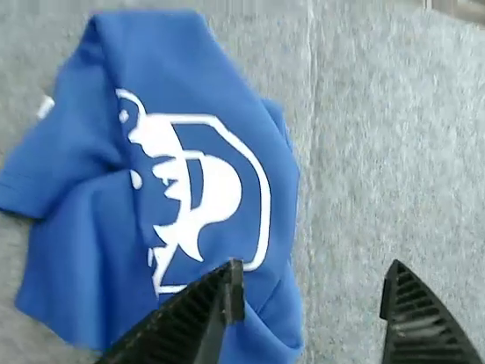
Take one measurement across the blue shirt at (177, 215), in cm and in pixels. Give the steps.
Real span ≈ 17.1 cm
Opposite edges: (97, 348), (252, 91)
Span in pixels = √((252 − 97)² + (348 − 91)²) = 300 px
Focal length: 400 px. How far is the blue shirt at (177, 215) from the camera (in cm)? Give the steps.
Distance from the camera = focal length × real span / span in pixels = 400 × 17.1 / 300 = 22.8 cm
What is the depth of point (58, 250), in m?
0.223
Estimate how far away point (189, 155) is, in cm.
22.8
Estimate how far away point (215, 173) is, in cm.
22.9
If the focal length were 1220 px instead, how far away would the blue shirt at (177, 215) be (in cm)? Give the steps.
Distance from the camera = focal length × real span / span in pixels = 1220 × 17.1 / 300 = 69.5 cm
